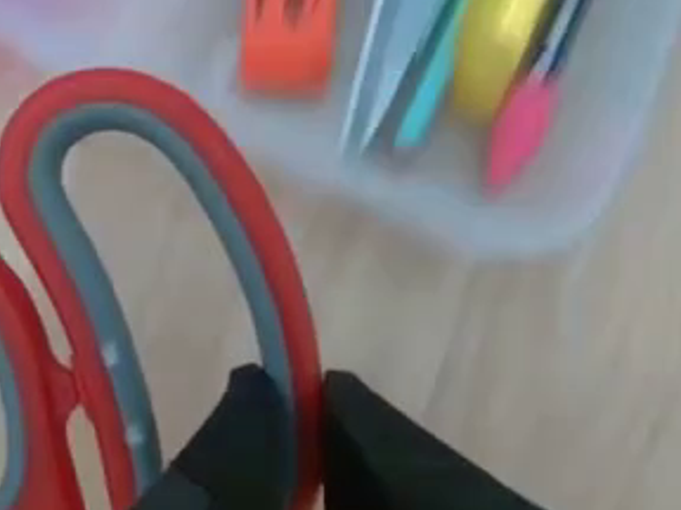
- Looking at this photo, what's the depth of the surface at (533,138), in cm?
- 16.5 cm
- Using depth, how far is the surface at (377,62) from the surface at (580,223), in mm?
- 55 mm
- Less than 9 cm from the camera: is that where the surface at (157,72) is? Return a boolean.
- False
